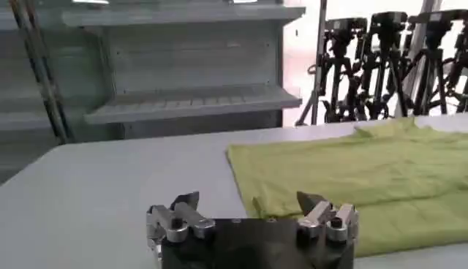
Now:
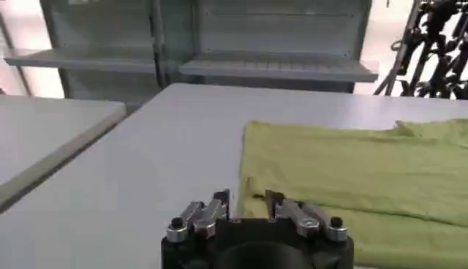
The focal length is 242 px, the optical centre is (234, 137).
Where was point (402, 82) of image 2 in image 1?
[324, 102]
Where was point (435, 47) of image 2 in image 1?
[344, 69]
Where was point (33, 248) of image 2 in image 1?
out of view
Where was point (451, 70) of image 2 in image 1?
[360, 87]
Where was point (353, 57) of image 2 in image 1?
[276, 83]
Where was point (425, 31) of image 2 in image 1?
[332, 56]
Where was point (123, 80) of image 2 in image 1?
[17, 138]
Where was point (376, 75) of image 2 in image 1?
[300, 100]
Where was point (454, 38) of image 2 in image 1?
[356, 60]
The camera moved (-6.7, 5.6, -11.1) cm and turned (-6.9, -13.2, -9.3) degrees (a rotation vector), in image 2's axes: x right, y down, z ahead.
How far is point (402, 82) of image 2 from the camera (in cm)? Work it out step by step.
Match in image 1: (324, 102)
Lens distortion: small
With the camera's turn undone = (324, 102) rotated by (6.9, 13.2, 9.3) degrees = (406, 87)
Disparity in y = 87 − 82 = 5 px, too small to triangulate
Depth ≈ 126.0 cm
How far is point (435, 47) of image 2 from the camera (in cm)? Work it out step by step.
Match in image 1: (344, 69)
Lens distortion: small
With the camera's turn undone = (344, 69) rotated by (6.9, 13.2, 9.3) degrees = (442, 51)
Disparity in x = 442 − 435 = 7 px, too small to triangulate
Depth ≈ 110.0 cm
